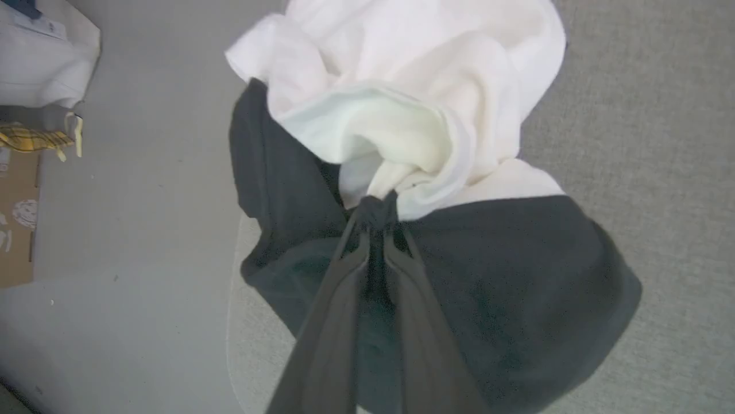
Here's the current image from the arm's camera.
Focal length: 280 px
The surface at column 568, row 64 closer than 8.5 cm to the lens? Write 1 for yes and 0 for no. 0
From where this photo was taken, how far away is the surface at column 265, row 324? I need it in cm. about 23.0 cm
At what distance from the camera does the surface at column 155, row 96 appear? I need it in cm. about 77.9 cm
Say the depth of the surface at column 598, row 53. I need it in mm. about 147 mm
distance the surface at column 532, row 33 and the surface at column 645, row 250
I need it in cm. about 12.8 cm
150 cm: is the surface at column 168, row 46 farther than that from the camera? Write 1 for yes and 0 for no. 0
